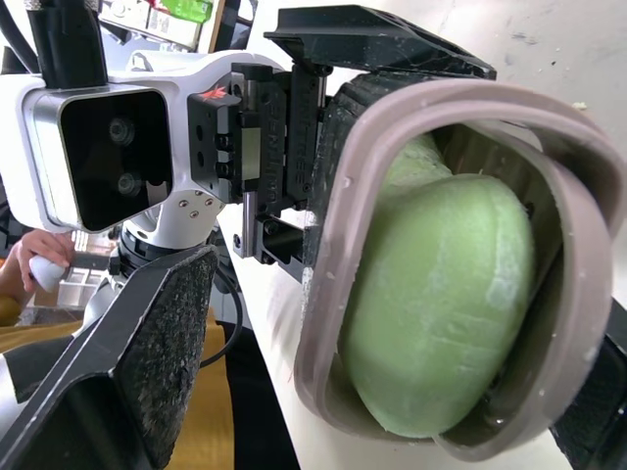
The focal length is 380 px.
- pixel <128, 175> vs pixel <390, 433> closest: pixel <390, 433>
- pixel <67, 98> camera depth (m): 0.096
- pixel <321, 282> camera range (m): 0.062
